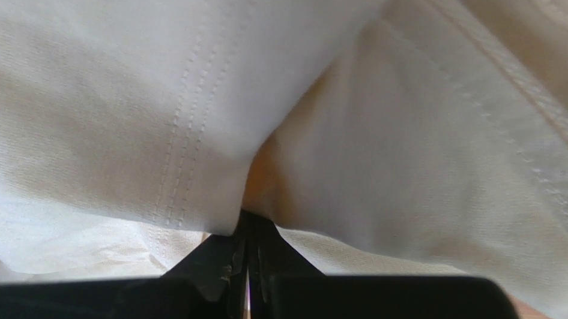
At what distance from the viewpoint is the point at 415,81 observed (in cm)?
10.4

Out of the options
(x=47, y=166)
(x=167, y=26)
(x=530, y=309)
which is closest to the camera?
(x=167, y=26)

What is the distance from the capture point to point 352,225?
0.130 metres

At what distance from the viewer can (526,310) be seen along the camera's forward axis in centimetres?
17.9

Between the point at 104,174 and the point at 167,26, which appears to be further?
the point at 104,174

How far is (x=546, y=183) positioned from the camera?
11.4cm

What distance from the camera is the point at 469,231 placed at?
0.412 ft

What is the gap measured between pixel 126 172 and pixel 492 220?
11.1 cm

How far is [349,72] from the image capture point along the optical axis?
103mm

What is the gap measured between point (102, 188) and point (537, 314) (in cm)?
19.1

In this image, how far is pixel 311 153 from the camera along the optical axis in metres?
0.116

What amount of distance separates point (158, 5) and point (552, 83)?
100 mm

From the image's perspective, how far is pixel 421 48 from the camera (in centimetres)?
9.9

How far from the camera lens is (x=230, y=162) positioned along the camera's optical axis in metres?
0.110

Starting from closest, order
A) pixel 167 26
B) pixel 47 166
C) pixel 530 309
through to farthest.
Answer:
pixel 167 26, pixel 47 166, pixel 530 309

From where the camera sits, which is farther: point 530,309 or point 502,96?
point 530,309

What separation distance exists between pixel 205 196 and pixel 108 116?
0.118ft

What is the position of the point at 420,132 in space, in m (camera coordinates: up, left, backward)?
(0.008, -0.037, -0.111)

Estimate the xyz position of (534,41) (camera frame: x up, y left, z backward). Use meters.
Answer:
(0.029, -0.060, -0.098)

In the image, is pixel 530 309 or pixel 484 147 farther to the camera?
pixel 530 309

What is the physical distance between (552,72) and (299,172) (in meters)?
0.070

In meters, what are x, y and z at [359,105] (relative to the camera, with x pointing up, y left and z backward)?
(0.015, -0.020, -0.108)

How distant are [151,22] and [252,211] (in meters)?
0.067
